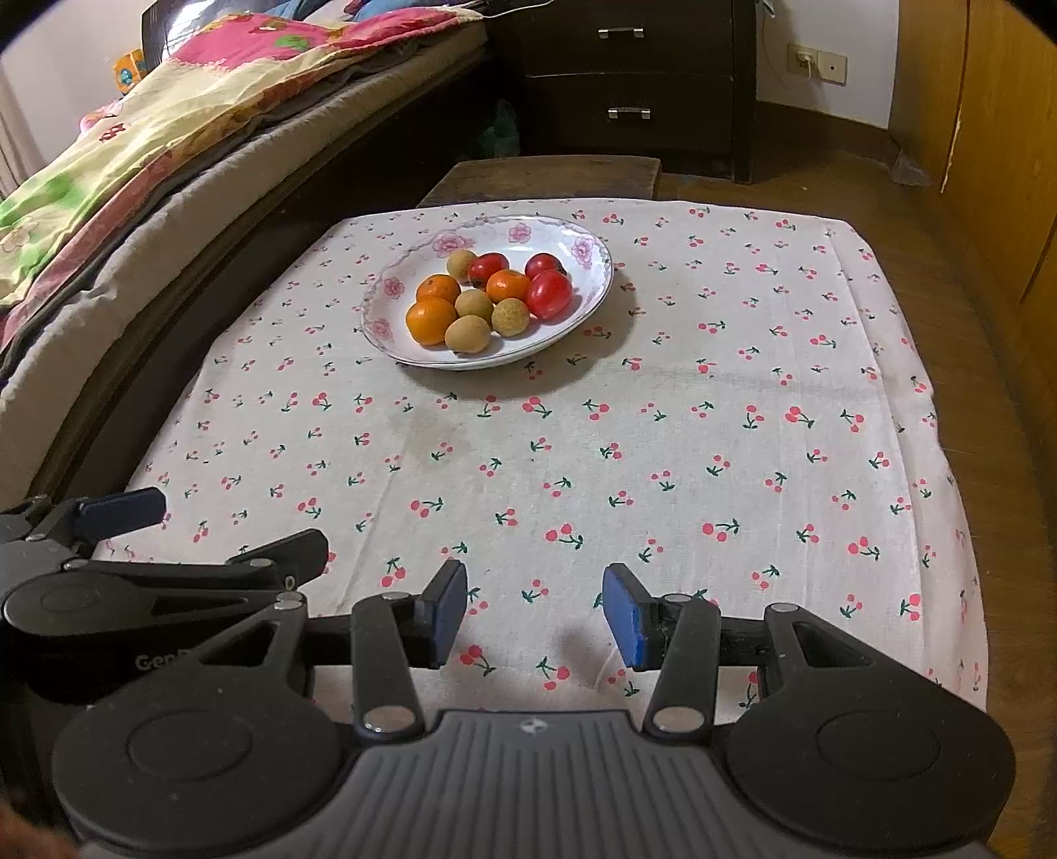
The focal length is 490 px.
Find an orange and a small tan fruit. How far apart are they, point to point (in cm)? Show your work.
Orange: pixel (427, 320), depth ≈ 31.9 cm
Small tan fruit: pixel (468, 335), depth ≈ 31.3 cm
Offset in the image plane ≈ 3.2 cm
Depth offset = 31.9 − 31.3 = 0.6 cm
Total distance = √(offset in the image plane² + depth offset²) = √(3.2² + 0.6²) = 3.3 cm
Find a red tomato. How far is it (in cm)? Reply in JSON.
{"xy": [552, 291], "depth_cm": 32.1}
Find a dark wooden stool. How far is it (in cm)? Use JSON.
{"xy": [541, 177], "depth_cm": 52.1}
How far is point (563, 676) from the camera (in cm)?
21.2
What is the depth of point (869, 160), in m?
1.00
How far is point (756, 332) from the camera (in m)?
0.31
